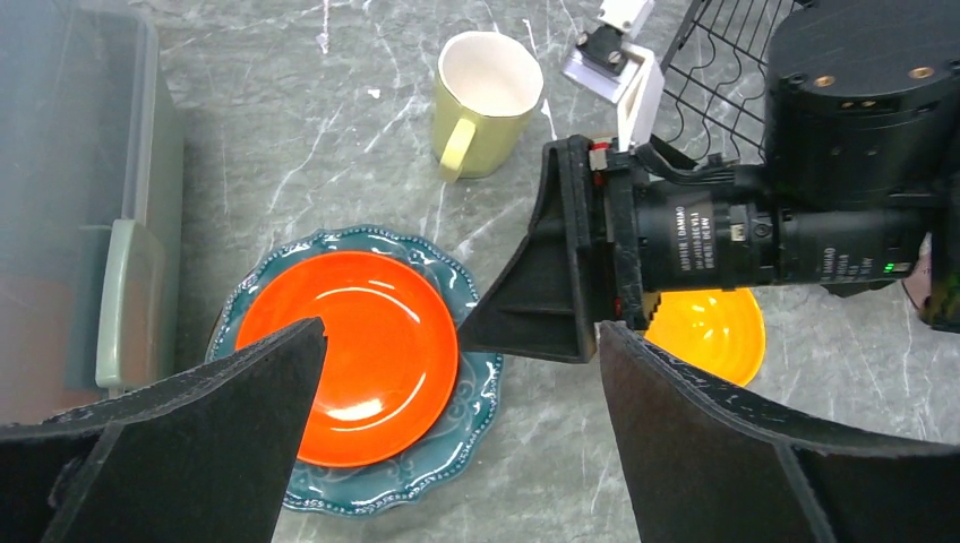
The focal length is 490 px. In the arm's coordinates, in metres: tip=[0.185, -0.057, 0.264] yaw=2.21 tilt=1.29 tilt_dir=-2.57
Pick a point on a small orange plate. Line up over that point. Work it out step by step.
Small orange plate: pixel (388, 376)
Where the gripper would land: (400, 413)
Error right in the image ≈ -0.010 m
Error up in the image ≈ 0.027 m
Image right, in the arm's axes = (cos(yaw), sin(yaw)) = (cos(2.21), sin(2.21)) = (-0.597, 0.803)
Image up, in the arm's axes = (-sin(yaw), cos(yaw)) = (-0.803, -0.597)
Move = error right × image right + error up × image up = -0.010 × (-0.597, 0.803) + 0.027 × (-0.803, -0.597) = (-0.016, -0.024) m
Target = tip + move = (0.185, -0.057) + (-0.016, -0.024) = (0.169, -0.081) m
Distance to move = √((-0.016)² + (-0.024)²) = 0.029 m
Lined up to begin with (within 0.02 m)? 0.029 ≥ 0.02, so no
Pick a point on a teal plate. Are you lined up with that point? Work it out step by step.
Teal plate: pixel (351, 492)
Where the gripper would land: (400, 413)
Error right in the image ≈ -0.028 m
Error up in the image ≈ -0.050 m
Image right, in the arm's axes = (cos(yaw), sin(yaw)) = (cos(2.21), sin(2.21)) = (-0.597, 0.803)
Image up, in the arm's axes = (-sin(yaw), cos(yaw)) = (-0.803, -0.597)
Move = error right × image right + error up × image up = -0.028 × (-0.597, 0.803) + (-0.050) × (-0.803, -0.597) = (0.057, 0.007) m
Target = tip + move = (0.185, -0.057) + (0.057, 0.007) = (0.242, -0.050) m
Distance to move = √(0.057² + 0.007²) = 0.057 m
Lined up (within 0.02 m)? 0.057 ≥ 0.02, so no
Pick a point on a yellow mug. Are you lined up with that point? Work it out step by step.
Yellow mug: pixel (488, 68)
Where the gripper would land: (400, 413)
Error right in the image ≈ 0.048 m
Error up in the image ≈ 0.267 m
Image right, in the arm's axes = (cos(yaw), sin(yaw)) = (cos(2.21), sin(2.21)) = (-0.597, 0.803)
Image up, in the arm's axes = (-sin(yaw), cos(yaw)) = (-0.803, -0.597)
Move = error right × image right + error up × image up = 0.048 × (-0.597, 0.803) + 0.267 × (-0.803, -0.597) = (-0.243, -0.121) m
Target = tip + move = (0.185, -0.057) + (-0.243, -0.121) = (-0.058, -0.178) m
Distance to move = √((-0.243)² + (-0.121)²) = 0.271 m
Lined up (within 0.02 m)? 0.271 ≥ 0.02, so no
